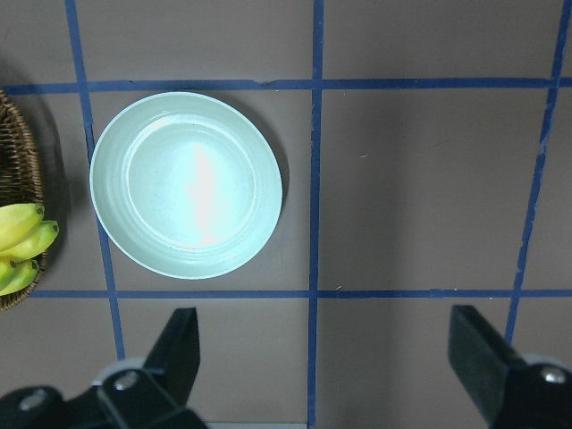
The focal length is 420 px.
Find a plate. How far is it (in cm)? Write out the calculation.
Position in the image: (185, 185)
Edges: (99, 142), (273, 229)
Span in the image = sqrt((273 - 99)**2 + (229 - 142)**2) = 195 px
Real span ~ 19.6 cm
Distance from the camera = focal length * real span / span in the image = 420 * 19.6 / 195 = 42.2 cm
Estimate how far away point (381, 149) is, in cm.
44.2
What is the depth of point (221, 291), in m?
0.492
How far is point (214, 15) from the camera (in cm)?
40.5
